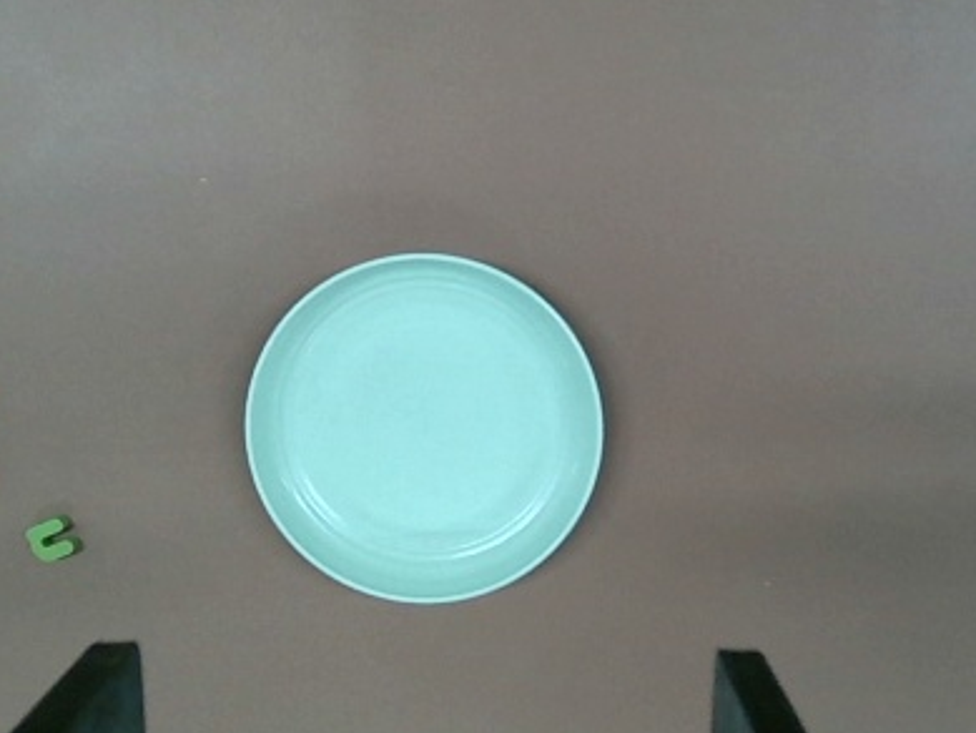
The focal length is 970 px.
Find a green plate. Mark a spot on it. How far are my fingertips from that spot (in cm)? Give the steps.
Where the fingertips would meet: at (436, 671), depth ≈ 16.4 cm
Green plate: at (422, 428), depth ≈ 55.7 cm
Ahead = object depth − fingertip depth = 55.7 − 16.4 = 39.3 cm
Right of the fingertips ≈ -3.4 cm
Down from the fingertips ≈ 0.3 cm
Straight-line distance = √(ahead² + right² + down²) = √(39.3² + (-3.4)² + 0.3²) = 39.4 cm
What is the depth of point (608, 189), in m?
0.544
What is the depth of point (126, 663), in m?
0.142
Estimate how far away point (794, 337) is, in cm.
55.1
